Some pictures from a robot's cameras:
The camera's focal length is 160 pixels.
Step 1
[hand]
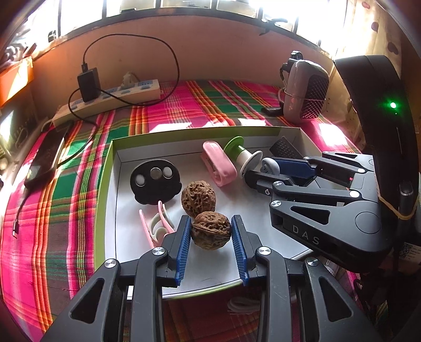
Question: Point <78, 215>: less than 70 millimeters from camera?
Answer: no

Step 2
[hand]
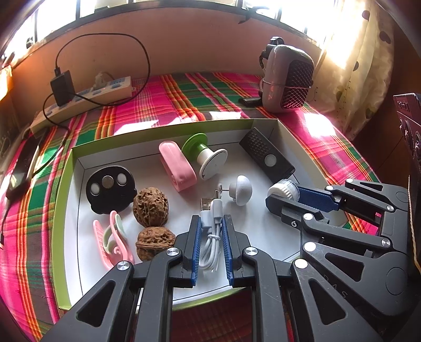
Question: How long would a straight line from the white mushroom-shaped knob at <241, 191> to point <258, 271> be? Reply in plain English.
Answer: 72 millimeters or so.

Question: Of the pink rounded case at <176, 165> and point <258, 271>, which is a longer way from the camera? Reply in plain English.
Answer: The pink rounded case at <176, 165> is farther.

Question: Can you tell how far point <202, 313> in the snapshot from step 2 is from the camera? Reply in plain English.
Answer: Roughly 87 millimeters.

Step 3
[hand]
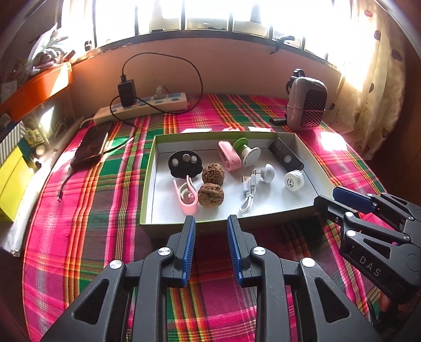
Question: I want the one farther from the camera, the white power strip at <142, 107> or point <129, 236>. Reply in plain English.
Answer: The white power strip at <142, 107> sits farther back.

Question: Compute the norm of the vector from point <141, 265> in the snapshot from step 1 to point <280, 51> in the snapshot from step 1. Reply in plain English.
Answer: 585 millimeters or so.

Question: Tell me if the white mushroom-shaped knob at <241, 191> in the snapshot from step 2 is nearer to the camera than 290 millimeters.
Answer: yes

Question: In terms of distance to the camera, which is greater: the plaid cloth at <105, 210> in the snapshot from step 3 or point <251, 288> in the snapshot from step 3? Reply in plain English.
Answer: Farther: the plaid cloth at <105, 210> in the snapshot from step 3

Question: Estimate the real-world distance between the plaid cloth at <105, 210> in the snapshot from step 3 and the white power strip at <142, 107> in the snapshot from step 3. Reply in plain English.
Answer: approx 274 millimeters

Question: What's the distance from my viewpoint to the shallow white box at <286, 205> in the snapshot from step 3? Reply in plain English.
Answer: About 197 millimeters from the camera.

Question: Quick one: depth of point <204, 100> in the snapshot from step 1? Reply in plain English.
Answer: I'd say 297 millimeters.

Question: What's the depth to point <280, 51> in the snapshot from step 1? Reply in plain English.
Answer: It's about 356 millimeters away.

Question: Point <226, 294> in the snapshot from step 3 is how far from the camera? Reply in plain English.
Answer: 126 millimeters or so.

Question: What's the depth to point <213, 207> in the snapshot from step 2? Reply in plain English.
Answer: Estimated at 127 millimeters.

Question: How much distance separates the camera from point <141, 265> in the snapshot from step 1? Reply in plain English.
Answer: It's roughly 65 millimeters from the lens.

